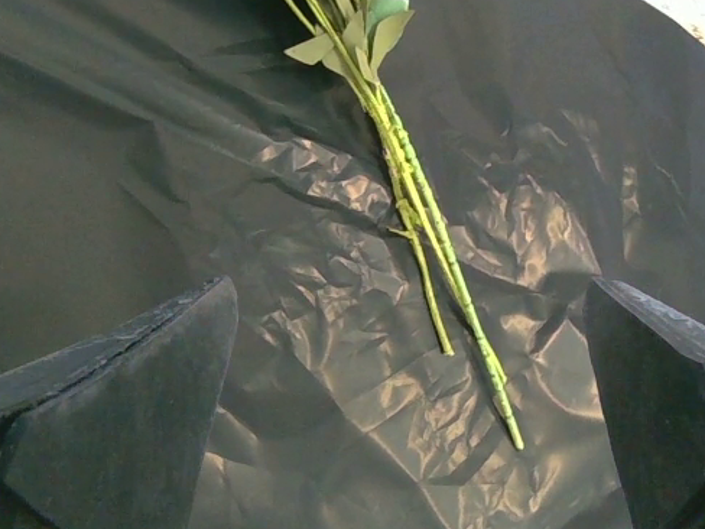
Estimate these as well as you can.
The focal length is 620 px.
fingertips → the black paper at (100, 155) (cm): 22.3
